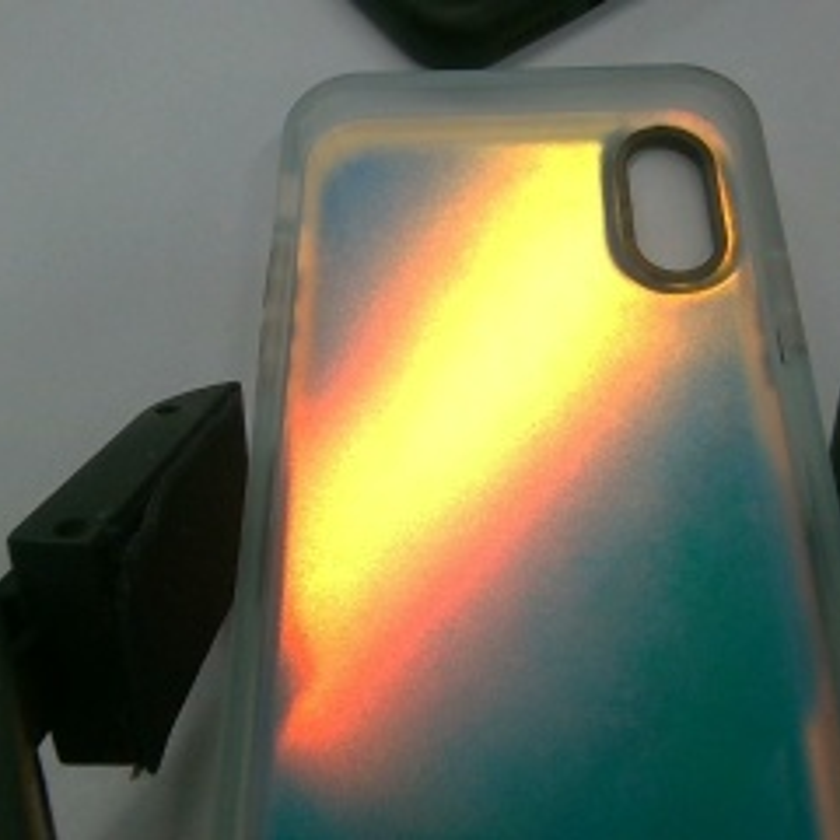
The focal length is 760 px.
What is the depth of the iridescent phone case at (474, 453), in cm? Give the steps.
Physical span ≈ 6.6 cm
Edges: (253, 453), (824, 453)
Apparent span = 824 - 253 = 571 px
Depth = focal length × physical span / apparent span = 760 × 6.6 / 571 = 8.8 cm
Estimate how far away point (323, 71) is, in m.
0.14
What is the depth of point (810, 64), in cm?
13.8
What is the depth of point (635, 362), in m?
0.09
